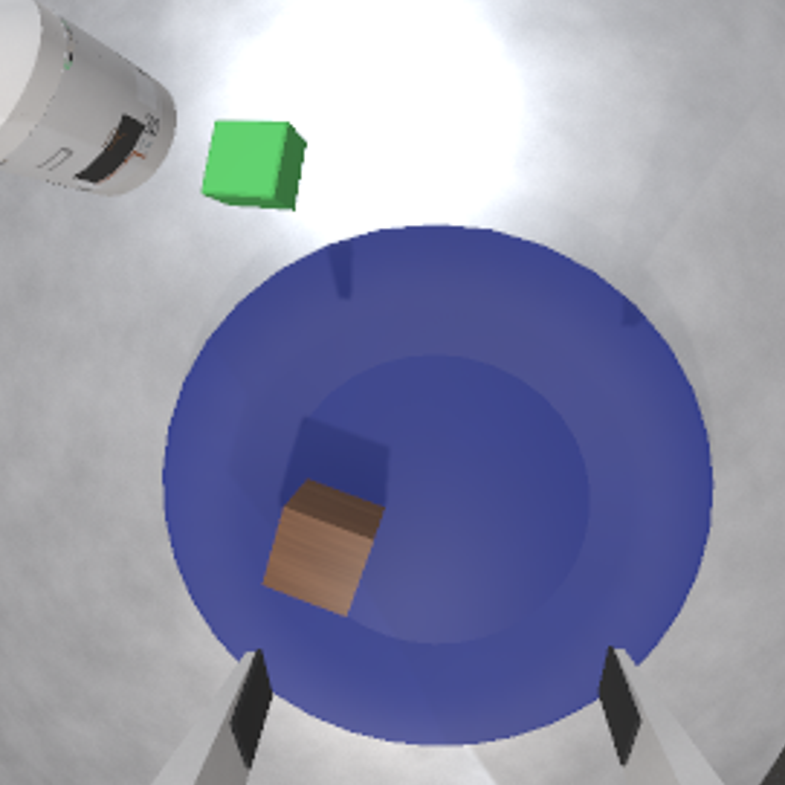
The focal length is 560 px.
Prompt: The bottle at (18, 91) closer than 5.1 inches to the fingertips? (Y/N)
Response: N

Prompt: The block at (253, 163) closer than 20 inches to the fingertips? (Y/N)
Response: Y

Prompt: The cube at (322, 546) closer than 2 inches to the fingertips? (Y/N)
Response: N

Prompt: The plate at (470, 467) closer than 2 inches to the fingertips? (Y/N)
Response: N

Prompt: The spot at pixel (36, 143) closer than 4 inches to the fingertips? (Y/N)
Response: N

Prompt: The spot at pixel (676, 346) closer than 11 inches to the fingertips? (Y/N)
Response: Y

